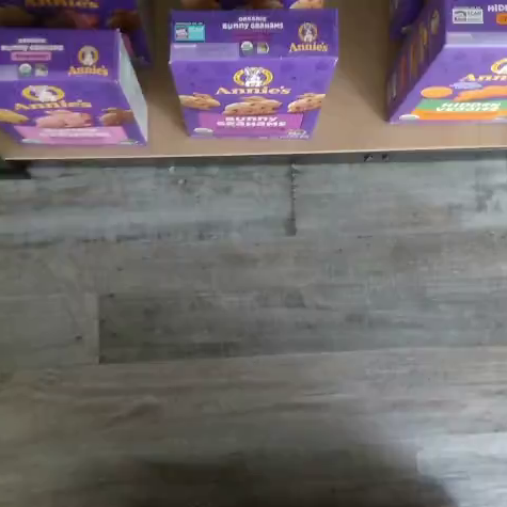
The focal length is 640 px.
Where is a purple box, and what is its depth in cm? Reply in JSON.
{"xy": [253, 69], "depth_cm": 54.6}
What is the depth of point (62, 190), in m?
0.790
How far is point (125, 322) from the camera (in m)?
0.767
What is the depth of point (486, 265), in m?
0.777
